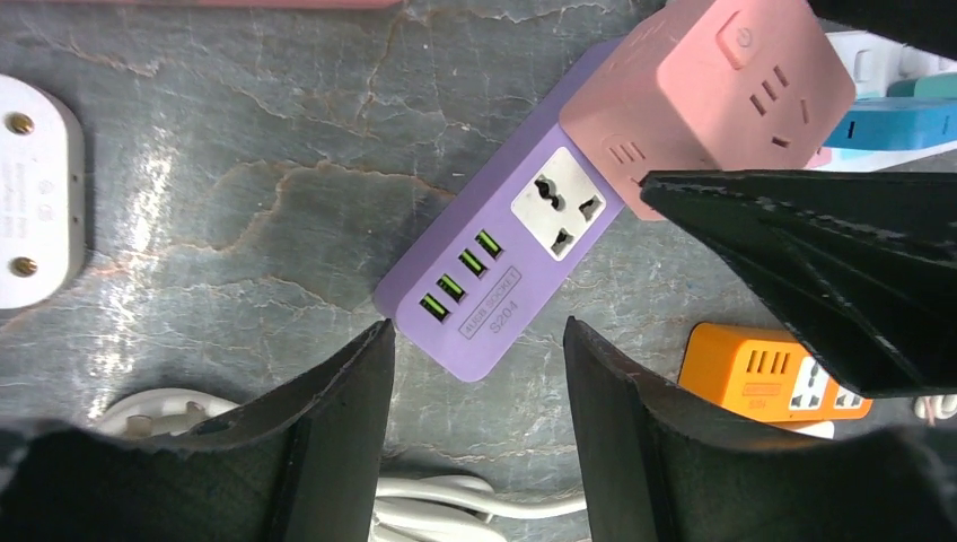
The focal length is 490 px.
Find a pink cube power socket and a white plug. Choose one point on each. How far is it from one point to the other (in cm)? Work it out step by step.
Pink cube power socket: pixel (719, 93), depth ≈ 13.9 cm
White plug: pixel (41, 134), depth ≈ 13.5 cm
Difference across the image ≈ 19.1 cm
Depth difference = 13.9 - 13.5 = 0.4 cm
Straight-line distance = √(difference across the image² + depth difference²) = √(19.1² + 0.4²) = 19.1 cm
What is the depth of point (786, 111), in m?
0.148
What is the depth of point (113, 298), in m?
0.162
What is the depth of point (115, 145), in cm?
15.4
